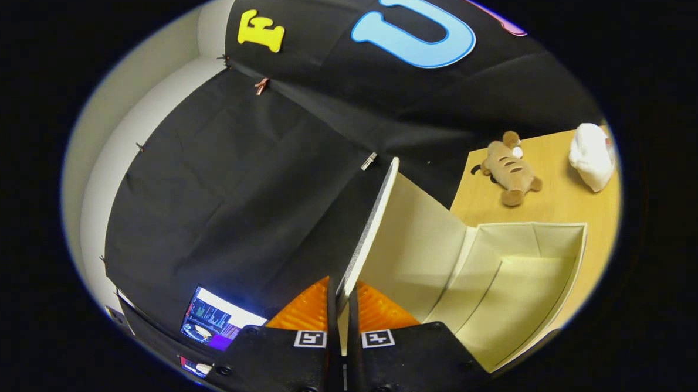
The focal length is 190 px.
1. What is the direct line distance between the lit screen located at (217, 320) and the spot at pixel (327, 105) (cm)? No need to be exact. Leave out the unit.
126
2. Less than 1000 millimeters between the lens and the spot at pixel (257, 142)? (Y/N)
Y.
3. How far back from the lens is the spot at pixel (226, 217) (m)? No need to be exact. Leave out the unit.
0.69
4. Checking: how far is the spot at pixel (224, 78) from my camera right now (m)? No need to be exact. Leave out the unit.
0.76
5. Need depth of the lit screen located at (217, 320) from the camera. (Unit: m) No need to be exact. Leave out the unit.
0.51
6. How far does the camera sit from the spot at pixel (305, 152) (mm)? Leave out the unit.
828
